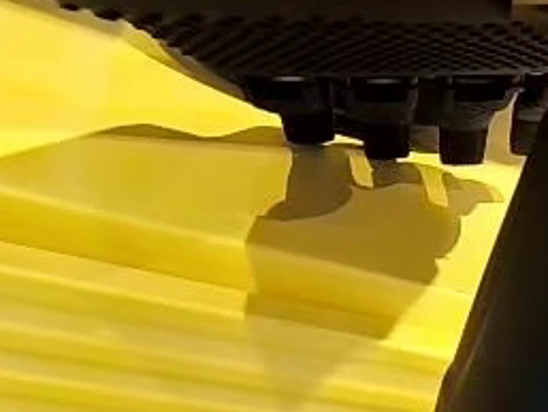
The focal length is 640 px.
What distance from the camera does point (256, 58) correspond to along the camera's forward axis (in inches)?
3.50

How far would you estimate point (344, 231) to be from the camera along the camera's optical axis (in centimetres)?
14.2

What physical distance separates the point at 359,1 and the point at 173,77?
0.124 metres

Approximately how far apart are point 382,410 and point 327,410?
0.012 m

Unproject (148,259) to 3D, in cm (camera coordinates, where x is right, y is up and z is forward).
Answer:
(-2.3, -1.1, 13.3)

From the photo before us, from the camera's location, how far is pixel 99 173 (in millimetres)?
144

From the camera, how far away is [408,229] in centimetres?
14.7

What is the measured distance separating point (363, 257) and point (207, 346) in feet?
0.115

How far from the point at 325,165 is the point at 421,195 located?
2.6 cm

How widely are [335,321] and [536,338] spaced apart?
0.212 ft

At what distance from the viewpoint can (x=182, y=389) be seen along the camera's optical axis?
0.133 metres

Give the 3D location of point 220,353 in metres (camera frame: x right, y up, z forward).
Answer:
(-0.009, -0.028, 0.127)

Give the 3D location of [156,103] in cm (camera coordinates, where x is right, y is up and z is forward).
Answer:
(-2.8, 2.5, 17.4)

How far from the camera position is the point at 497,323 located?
0.238ft

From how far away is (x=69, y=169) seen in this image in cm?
14.3

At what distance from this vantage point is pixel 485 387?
2.94 inches

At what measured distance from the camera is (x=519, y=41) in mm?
74
